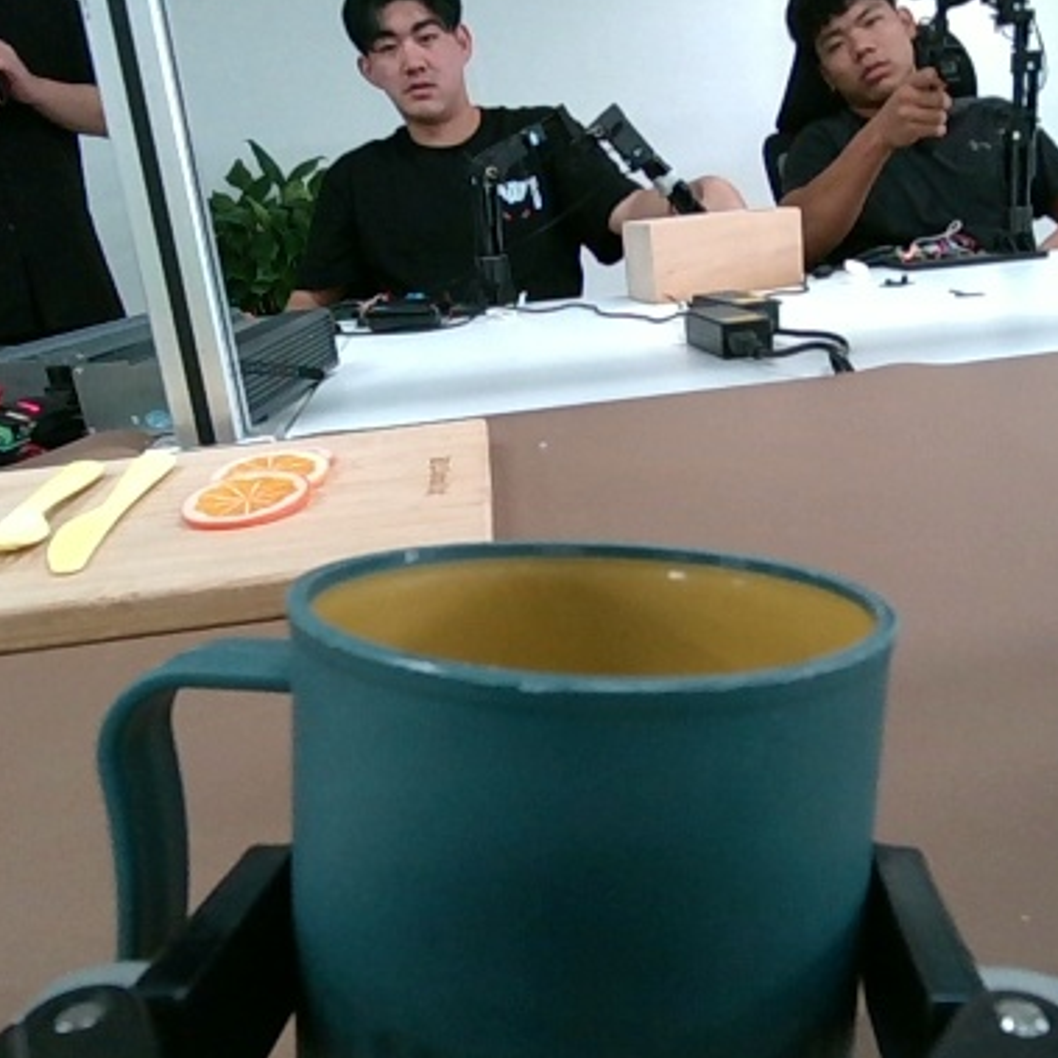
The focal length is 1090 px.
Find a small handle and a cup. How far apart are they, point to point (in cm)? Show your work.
Small handle: at (135, 746), depth ≈ 13.6 cm
Cup: at (590, 760), depth ≈ 9.7 cm
Offset in the image plane ≈ 6.0 cm
Depth offset = 13.6 - 9.7 = 3.9 cm
Distance = √(offset in the image plane² + depth offset²) = √(6.0² + 3.9²) = 7.2 cm
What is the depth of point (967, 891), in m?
0.232
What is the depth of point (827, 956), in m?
0.115
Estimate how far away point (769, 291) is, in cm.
131.0
